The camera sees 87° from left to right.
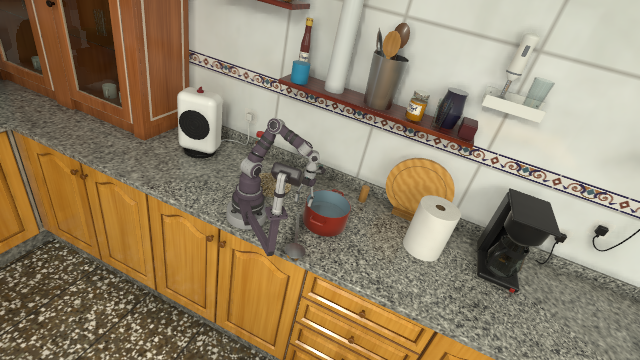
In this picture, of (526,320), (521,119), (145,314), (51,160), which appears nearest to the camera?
(526,320)

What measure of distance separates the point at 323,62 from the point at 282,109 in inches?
13.62

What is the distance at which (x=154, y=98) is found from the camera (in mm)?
1771

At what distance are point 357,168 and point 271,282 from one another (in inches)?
28.40

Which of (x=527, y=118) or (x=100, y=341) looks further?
(x=100, y=341)

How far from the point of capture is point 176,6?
1682 millimetres

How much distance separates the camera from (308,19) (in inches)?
58.36

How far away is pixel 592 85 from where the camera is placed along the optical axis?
4.111 ft

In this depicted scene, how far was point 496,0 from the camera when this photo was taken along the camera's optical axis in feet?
4.108

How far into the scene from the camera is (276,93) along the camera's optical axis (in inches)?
70.12

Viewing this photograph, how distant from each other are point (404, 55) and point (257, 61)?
74.3 centimetres

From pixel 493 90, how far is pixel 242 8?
1207 mm

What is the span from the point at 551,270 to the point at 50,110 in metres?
2.714

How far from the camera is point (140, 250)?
1.801m

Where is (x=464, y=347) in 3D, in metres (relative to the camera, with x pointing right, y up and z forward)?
(0.519, -0.602, 1.221)

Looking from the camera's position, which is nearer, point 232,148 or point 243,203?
point 243,203

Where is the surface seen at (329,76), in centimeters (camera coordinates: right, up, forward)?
(4.2, 45.5, 149.4)

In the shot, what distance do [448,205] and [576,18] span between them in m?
0.799

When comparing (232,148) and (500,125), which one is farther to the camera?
(232,148)

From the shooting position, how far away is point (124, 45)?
1.578 m

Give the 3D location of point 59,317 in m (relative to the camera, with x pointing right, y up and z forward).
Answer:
(-1.398, -0.738, 1.823)

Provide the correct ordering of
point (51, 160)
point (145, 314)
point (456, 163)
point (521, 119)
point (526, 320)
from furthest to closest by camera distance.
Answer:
point (145, 314) > point (51, 160) > point (456, 163) > point (521, 119) > point (526, 320)

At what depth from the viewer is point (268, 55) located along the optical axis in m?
1.703
